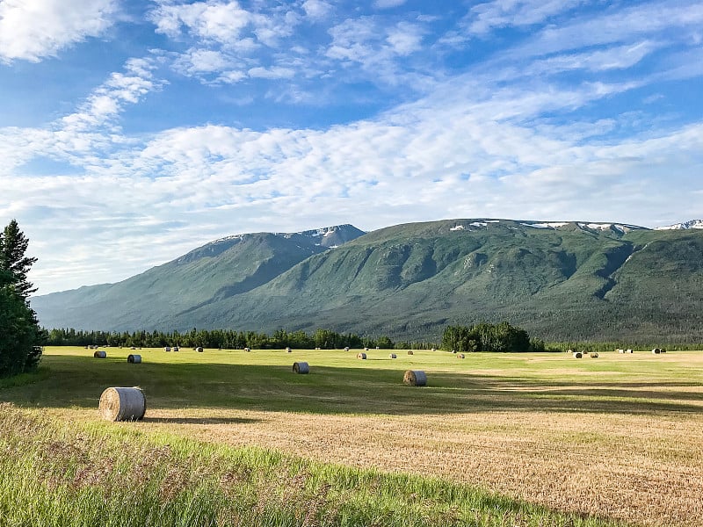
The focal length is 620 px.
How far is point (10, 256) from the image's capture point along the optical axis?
5669 cm

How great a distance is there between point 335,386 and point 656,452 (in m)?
25.0

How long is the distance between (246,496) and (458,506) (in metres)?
3.83

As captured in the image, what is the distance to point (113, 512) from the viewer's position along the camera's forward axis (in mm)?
8164

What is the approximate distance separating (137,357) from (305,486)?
193 ft

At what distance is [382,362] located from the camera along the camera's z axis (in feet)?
253

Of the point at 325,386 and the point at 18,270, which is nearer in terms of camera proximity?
the point at 325,386

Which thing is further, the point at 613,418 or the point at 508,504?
the point at 613,418

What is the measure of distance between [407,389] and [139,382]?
56.4 ft

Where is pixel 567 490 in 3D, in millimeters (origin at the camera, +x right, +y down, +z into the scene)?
(4547, 4788, 13148)

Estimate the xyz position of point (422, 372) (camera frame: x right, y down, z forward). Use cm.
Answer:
(471, 728, 4150)

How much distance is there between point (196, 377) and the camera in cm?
4584

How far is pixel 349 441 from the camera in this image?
18.5m

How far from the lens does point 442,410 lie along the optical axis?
27641 mm

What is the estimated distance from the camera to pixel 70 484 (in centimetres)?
888

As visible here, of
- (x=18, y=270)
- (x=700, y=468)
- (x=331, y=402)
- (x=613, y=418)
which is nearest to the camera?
(x=700, y=468)

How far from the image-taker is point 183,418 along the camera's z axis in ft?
77.5

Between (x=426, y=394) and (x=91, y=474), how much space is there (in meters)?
27.6

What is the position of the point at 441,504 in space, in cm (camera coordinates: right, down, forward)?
(157, 421, 1089)

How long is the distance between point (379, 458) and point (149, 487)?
26.1ft

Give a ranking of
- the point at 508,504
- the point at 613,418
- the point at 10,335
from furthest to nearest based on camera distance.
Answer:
the point at 10,335
the point at 613,418
the point at 508,504

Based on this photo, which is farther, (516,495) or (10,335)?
(10,335)

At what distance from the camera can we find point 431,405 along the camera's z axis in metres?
29.7
